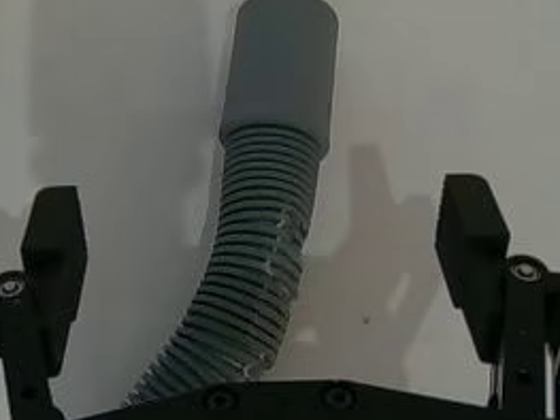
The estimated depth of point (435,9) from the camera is 9 in.
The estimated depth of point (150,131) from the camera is 9 in.
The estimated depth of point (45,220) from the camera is 7 in.
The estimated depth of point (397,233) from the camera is 9 in.
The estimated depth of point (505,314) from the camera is 6 in.
